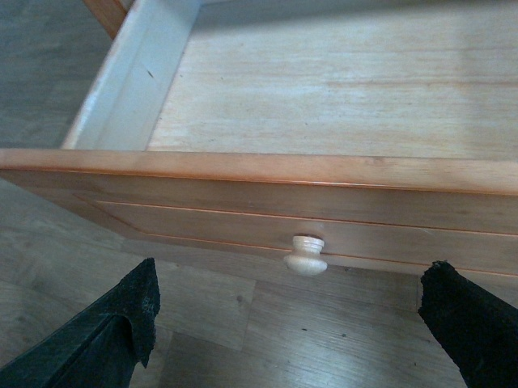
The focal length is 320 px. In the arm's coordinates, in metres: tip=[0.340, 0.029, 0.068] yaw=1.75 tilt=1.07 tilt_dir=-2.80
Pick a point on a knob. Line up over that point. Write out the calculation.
Knob: at (304, 260)
Spot straight below the gripper: (346, 356)
Offset right in the picture: about -0.004 m
Offset up in the picture: about 0.028 m
Picture right, in the arm's axes = (cos(yaw), sin(yaw)) = (cos(1.75), sin(1.75)) = (-0.178, 0.984)
Picture up, in the arm's axes = (-sin(yaw), cos(yaw)) = (-0.984, -0.178)
Move = offset right * picture right + offset up * picture up = -0.004 * (-0.178, 0.984) + 0.028 * (-0.984, -0.178) = (-0.027, -0.009) m
Goal = tip + move = (0.340, 0.029) + (-0.027, -0.009) = (0.313, 0.020) m
Distance to move = sqrt((-0.027)^2 + (-0.009)^2) = 0.028 m
Lined up to begin with (within 0.02 m)? 0.028 >= 0.02, so no
